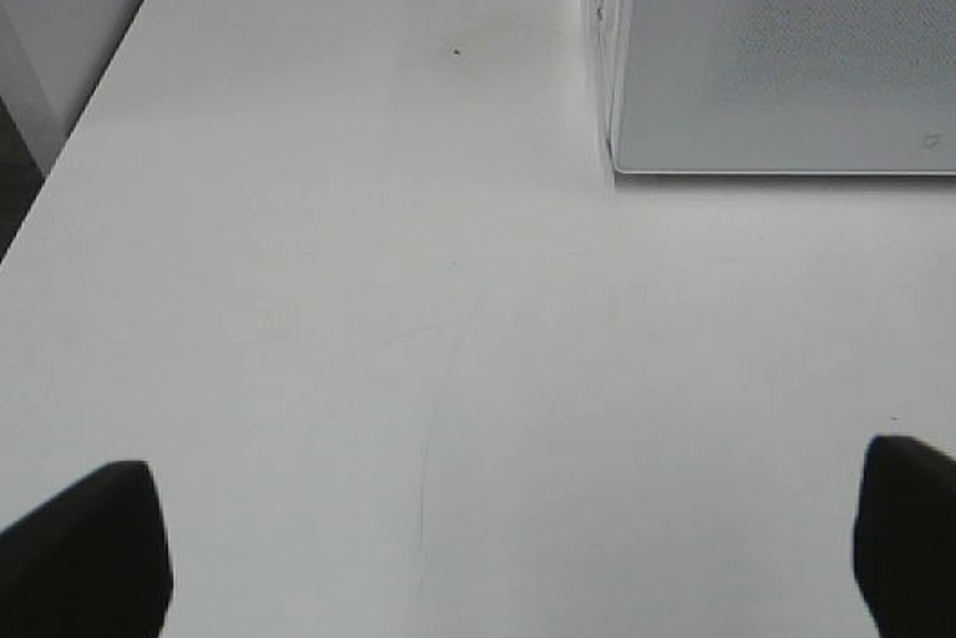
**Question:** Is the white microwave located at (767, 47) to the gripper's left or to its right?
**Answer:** With the gripper as reference, the white microwave located at (767, 47) sits to the right.

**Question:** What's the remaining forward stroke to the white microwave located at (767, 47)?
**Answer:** In the pointing direction, the distance still to close between the jaws and the white microwave located at (767, 47) is 38.2 cm.

